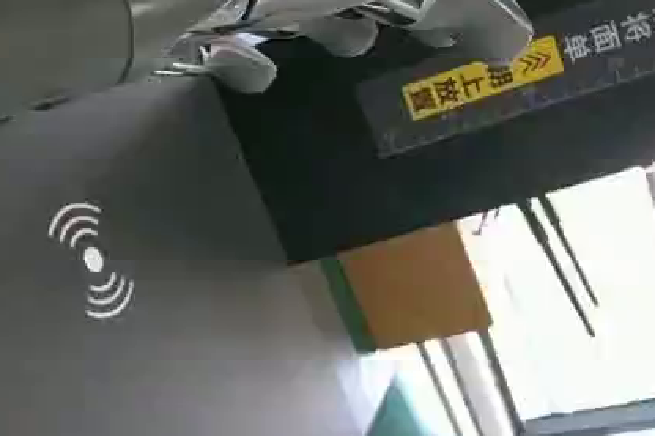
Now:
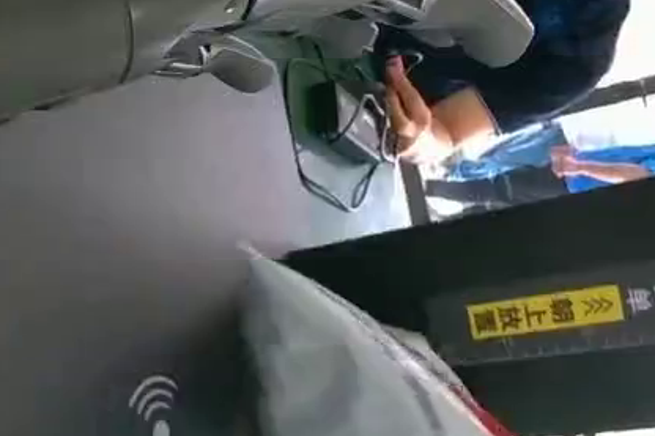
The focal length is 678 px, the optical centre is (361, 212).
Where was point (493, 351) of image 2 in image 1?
[434, 129]
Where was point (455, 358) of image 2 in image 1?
[395, 144]
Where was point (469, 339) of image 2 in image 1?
[409, 121]
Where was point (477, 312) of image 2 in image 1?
[413, 91]
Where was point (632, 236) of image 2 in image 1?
out of view
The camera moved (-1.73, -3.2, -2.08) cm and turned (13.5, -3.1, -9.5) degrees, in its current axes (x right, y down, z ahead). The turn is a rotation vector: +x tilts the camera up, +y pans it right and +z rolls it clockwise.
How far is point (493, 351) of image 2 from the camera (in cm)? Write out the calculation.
Match in image 1: (434, 129)
Lens distortion: small
Corrected for the turn = (434, 129) rotated by (-13.5, 3.1, 9.5) degrees = (471, 305)
Shift in y = 305 - 351 = -46 px
Pixels from centre = 305 - 212 = 93 px
Depth = (focal length * move down - pixels from centre * move ahead) / shift = (678 * (-3.2) - 93 * (-2.08)) / (-46) = (-2169.6 - (-193.44)) / (-46) = -1976.16 / (-46) = 43.0 cm
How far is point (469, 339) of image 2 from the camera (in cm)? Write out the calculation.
Match in image 1: (409, 121)
Lens distortion: small
Corrected for the turn = (409, 121) rotated by (-13.5, 3.1, 9.5) degrees = (447, 293)
Shift in y = 293 - 339 = -46 px
Pixels from centre = 293 - 212 = 81 px
Depth = (focal length * move down - pixels from centre * move ahead) / shift = (678 * (-3.2) - 81 * (-2.08)) / (-46) = (-2169.6 - (-168.48)) / (-46) = -2001.12 / (-46) = 43.5 cm
